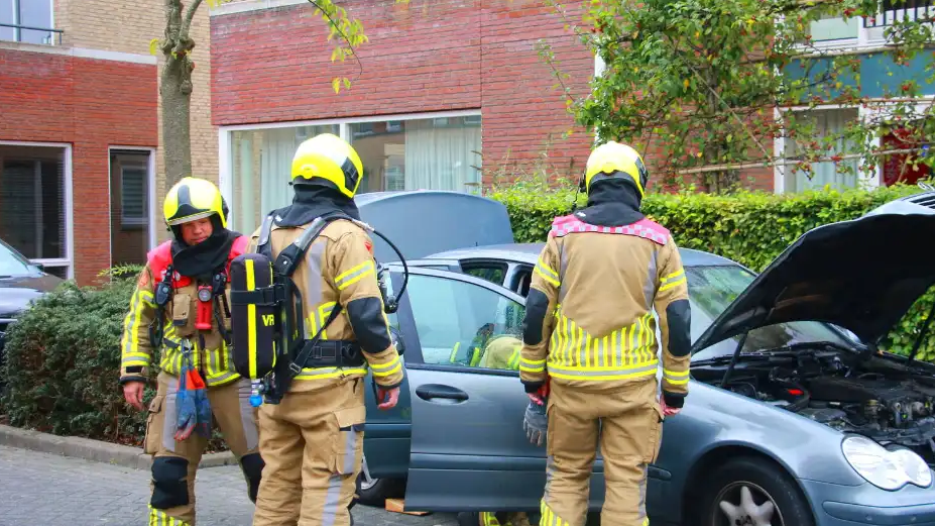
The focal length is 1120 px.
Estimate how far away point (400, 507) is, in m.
6.75
